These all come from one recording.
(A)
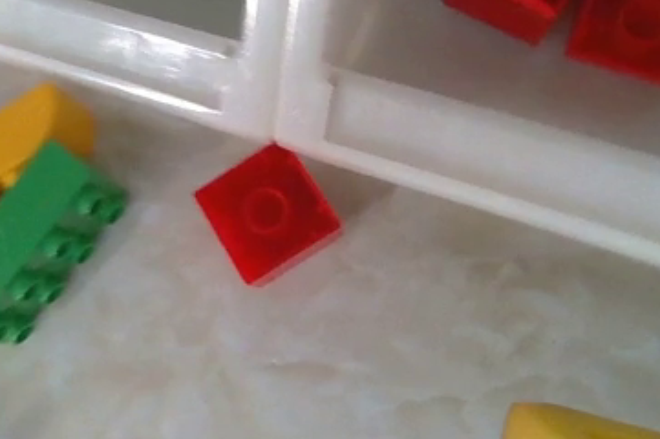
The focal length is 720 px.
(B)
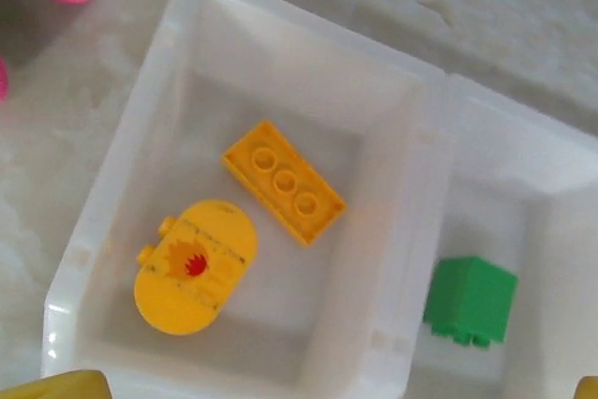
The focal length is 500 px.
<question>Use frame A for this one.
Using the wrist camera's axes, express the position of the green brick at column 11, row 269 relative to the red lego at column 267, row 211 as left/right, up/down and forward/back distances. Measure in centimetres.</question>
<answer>left 7.5 cm, down 1.7 cm and forward 0.3 cm</answer>
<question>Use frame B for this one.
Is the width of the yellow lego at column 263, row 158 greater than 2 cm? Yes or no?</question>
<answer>yes</answer>
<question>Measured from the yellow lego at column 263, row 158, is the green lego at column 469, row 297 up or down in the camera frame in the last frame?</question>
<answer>down</answer>
